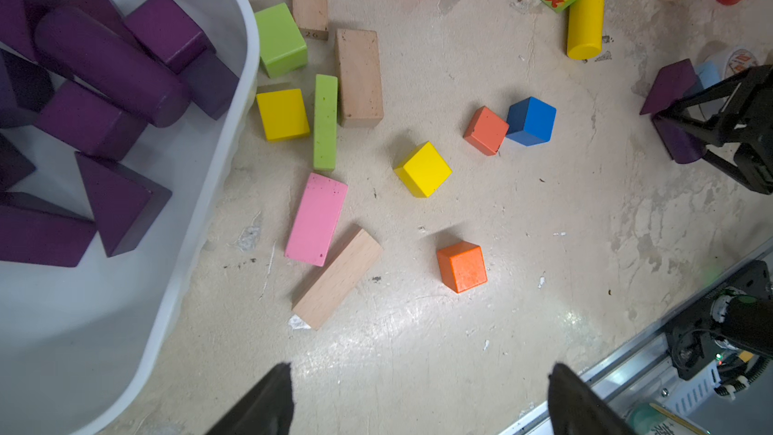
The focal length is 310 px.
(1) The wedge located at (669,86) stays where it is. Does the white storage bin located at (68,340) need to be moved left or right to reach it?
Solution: Right.
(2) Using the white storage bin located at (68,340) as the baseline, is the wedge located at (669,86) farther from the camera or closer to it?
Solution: Farther.
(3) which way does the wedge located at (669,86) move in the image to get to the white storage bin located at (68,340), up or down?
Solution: Down.
